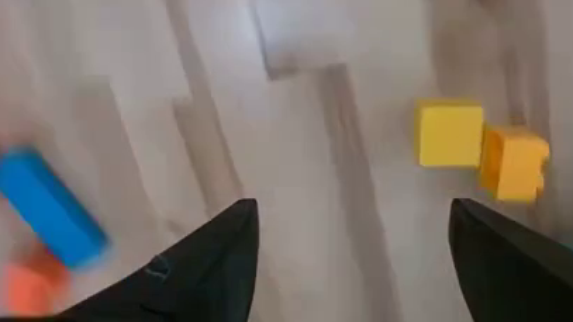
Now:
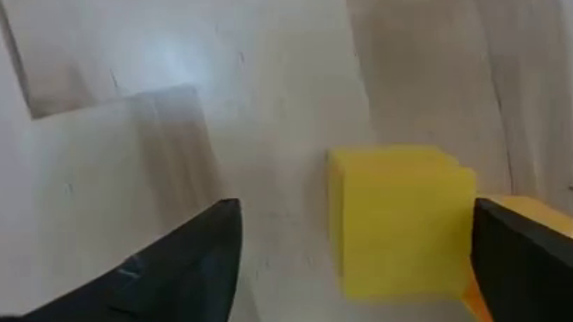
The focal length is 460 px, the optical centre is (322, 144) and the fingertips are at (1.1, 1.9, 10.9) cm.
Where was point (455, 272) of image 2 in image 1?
[475, 157]
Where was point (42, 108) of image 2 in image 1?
[275, 75]
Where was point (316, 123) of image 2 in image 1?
[408, 85]
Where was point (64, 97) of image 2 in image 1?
[285, 70]
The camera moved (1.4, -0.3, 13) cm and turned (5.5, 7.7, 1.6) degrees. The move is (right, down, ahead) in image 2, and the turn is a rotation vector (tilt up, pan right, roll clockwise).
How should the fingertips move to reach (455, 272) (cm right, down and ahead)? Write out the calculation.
Same point in image 1: (475, 157)
Lens distortion: small
Without the rotation = (475, 157) rotated by (-5.5, -7.7, -1.6) degrees = (411, 197)
Parallax in y = 197 - 272 = -75 px
Pixels from centre = 197 - 144 = 53 px
Depth = (focal length × move down - pixels from centre × move ahead) / parallax = (460 × (-0.3) - 53 × 13) / (-75) = (-138 - 689) / (-75) = -827 / (-75) = 11.0 cm
Right of the camera = (x - centre x) × depth / focal length = (455 - 322) × 11.0 / 460 = 3.2 cm
Down from the camera = (y - centre y) × depth / focal length = (272 - 144) × 11.0 / 460 = 3.1 cm
From the fingertips = (right, down, depth) - fingertips = (3.2, 3.1, 11.0) - (1.1, 1.9, 10.9) = (2.1, 1.2, 0.1) cm
Between the fingers? maybe
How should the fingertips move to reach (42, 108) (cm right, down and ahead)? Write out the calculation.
Same point in image 1: (275, 75)
Lens distortion: small
Without the rotation = (275, 75) rotated by (-5.5, -7.7, -1.6) degrees = (211, 121)
Parallax in x = 211 - 42 = 169 px
Pixels from centre = 211 - 322 = -111 px
Depth = (focal length × move right - pixels from centre × move ahead) / parallax = (460 × 1.4 - (-111) × 13) / 169 = (644 - (-1443)) / 169 = 2087 / 169 = 12.3 cm
Right of the camera = (x - centre x) × depth / focal length = (42 - 322) × 12.3 / 460 = -7.5 cm
Down from the camera = (y - centre y) × depth / focal length = (108 - 144) × 12.3 / 460 = -1.0 cm
From the fingertips = (right, down, depth) - fingertips = (-7.5, -1.0, 12.3) - (1.1, 1.9, 10.9) = (-8.6, -2.9, 1.4) cm
Between the fingers? no
